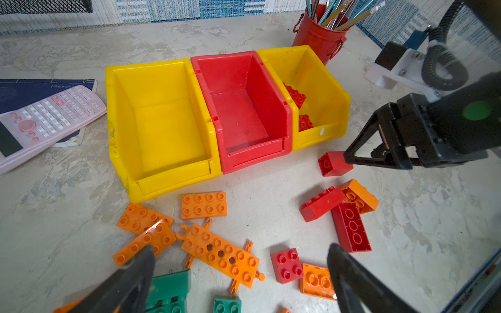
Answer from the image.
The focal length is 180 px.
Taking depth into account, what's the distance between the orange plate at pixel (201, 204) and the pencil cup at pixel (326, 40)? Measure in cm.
36.8 cm
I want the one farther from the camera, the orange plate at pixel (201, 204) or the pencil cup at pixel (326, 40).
the pencil cup
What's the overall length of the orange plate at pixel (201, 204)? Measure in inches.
2.4 in
